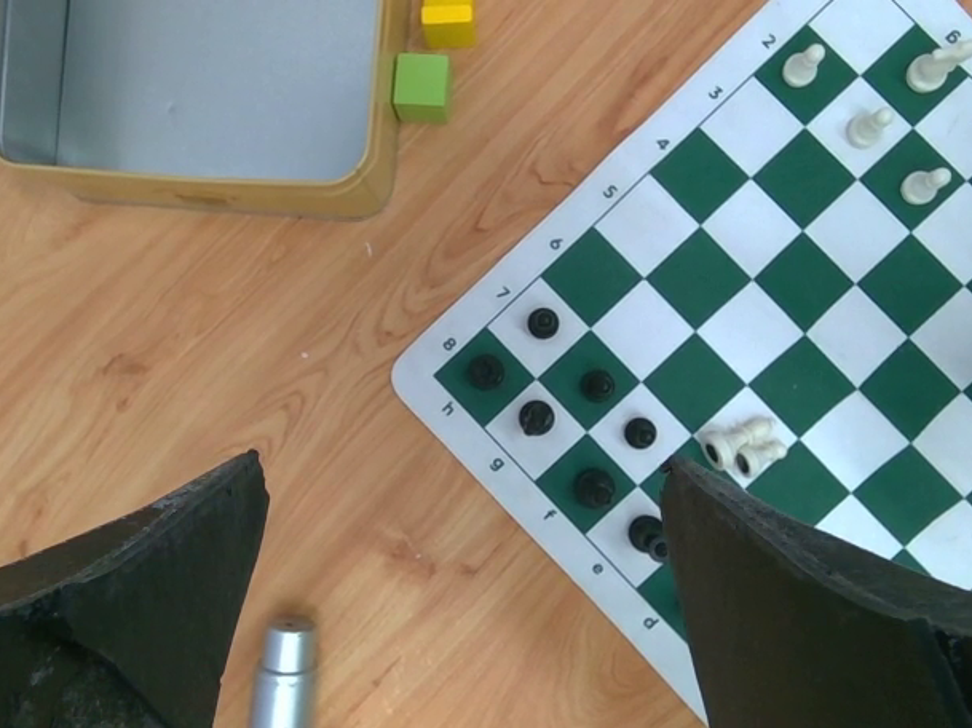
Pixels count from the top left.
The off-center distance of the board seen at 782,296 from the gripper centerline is 6 inches to the right.
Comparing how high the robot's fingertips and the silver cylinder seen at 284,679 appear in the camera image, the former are higher.
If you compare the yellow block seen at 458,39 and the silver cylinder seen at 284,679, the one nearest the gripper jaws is the silver cylinder.
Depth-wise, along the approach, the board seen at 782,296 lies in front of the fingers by 7 inches.
